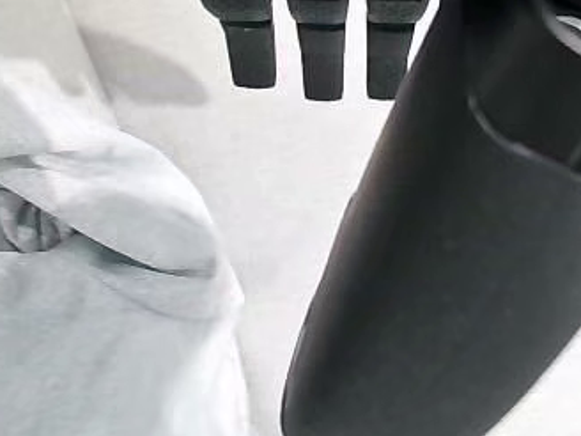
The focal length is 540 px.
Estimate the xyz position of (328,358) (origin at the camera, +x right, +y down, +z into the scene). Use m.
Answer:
(0.006, 0.022, 0.087)

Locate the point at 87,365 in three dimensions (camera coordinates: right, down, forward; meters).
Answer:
(-0.073, 0.053, 0.219)

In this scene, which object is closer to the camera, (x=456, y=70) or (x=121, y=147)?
(x=456, y=70)

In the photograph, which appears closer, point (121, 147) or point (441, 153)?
point (441, 153)

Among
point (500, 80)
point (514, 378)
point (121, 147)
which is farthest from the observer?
point (121, 147)

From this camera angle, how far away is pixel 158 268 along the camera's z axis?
250mm

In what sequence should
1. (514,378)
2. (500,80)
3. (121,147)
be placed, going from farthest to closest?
1. (121,147)
2. (514,378)
3. (500,80)

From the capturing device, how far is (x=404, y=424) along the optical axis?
8.8 centimetres

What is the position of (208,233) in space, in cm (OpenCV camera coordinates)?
(-3.9, 0.7, 27.3)

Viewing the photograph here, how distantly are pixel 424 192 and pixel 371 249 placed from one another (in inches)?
0.52

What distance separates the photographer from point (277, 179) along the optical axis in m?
0.329

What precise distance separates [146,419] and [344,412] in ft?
0.522

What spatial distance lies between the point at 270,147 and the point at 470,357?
0.261 metres

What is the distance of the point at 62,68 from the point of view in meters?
0.275

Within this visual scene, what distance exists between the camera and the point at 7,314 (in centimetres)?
20.7

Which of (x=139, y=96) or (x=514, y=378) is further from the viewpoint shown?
(x=139, y=96)

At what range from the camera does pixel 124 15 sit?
30.4cm

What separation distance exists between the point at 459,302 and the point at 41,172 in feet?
0.613

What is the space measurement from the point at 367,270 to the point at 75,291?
0.178 m

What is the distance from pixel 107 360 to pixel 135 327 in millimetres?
17

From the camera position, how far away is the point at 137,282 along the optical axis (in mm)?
242

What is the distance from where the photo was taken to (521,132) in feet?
0.169

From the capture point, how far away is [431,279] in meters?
0.068
